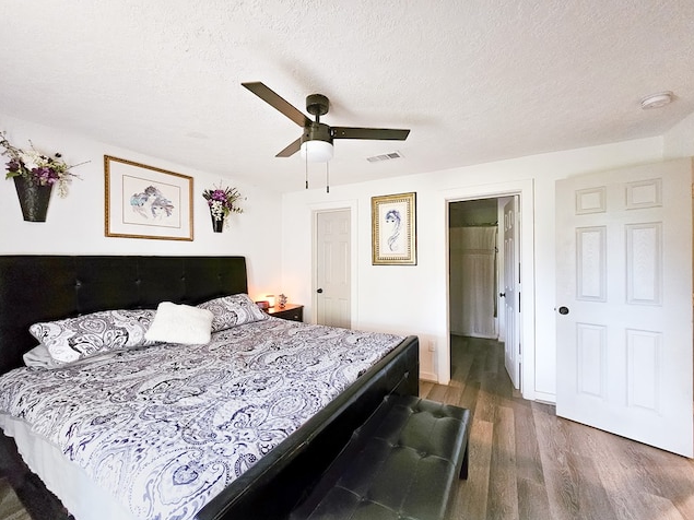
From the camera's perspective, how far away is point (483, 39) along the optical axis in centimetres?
134

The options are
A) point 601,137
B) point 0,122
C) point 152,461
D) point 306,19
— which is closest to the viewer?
point 152,461

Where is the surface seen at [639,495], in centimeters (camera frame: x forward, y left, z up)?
(170, -166, -133)

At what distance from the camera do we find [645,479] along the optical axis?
6.00 feet

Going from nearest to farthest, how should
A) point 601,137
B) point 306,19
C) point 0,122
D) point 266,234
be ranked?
point 306,19, point 0,122, point 601,137, point 266,234

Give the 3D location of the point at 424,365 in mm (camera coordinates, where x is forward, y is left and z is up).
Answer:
(3403, -878, -1194)

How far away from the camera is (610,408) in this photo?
2313 mm

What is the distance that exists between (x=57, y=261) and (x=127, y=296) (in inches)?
20.3

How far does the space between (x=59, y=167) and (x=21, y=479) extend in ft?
6.56

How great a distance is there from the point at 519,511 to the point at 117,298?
3.09 metres

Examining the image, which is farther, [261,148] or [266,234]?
[266,234]

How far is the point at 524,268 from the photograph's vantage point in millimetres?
2900

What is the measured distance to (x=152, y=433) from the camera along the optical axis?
3.68 ft

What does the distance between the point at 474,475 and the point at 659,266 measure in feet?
6.38

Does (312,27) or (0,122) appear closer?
(312,27)

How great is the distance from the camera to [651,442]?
7.01ft

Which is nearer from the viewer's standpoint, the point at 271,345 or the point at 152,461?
the point at 152,461

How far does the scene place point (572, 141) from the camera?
2483 mm

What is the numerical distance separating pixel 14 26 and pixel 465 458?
3.05m

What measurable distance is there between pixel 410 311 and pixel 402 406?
1.70 m

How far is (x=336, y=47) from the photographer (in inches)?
54.8

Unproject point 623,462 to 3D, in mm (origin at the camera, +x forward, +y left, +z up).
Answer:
(1979, -1822, -1336)

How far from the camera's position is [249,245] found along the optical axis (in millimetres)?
3814
